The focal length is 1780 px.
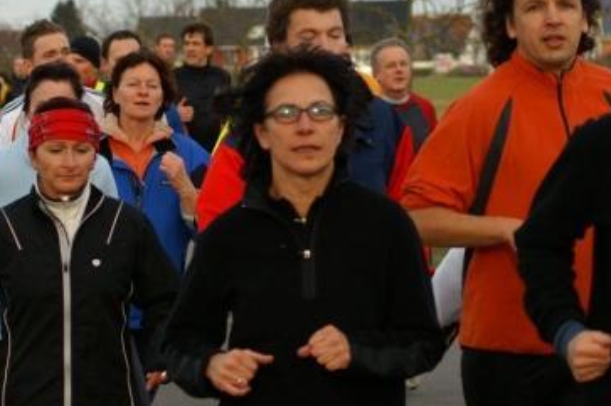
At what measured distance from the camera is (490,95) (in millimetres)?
5520

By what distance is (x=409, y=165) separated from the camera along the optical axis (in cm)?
608

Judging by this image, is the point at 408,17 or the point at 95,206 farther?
the point at 408,17

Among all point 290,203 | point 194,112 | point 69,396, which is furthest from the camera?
point 194,112

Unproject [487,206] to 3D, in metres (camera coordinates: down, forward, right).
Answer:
(0.01, 5.44, 0.56)

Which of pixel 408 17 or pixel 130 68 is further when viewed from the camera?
pixel 408 17

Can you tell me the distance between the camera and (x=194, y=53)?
563 inches

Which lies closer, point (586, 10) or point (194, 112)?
point (586, 10)

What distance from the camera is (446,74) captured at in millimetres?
79760

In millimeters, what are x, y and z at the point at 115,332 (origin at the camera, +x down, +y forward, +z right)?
(420, 5781, -617)

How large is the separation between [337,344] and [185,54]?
10136 millimetres

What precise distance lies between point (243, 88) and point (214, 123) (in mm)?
9511

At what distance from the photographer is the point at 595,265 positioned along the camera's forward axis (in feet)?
14.5

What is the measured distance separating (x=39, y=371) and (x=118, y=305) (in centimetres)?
34

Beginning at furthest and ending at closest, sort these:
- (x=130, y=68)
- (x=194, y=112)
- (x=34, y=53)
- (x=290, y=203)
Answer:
1. (x=194, y=112)
2. (x=34, y=53)
3. (x=130, y=68)
4. (x=290, y=203)

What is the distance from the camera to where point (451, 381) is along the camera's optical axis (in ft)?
36.9

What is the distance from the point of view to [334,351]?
14.5 feet

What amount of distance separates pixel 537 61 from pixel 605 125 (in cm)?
124

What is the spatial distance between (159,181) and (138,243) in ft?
6.11

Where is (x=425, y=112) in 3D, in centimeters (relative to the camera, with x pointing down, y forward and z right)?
(-55, 1084, 73)

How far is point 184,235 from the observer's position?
779 centimetres

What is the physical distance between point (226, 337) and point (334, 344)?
0.45 m

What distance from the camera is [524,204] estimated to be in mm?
5410
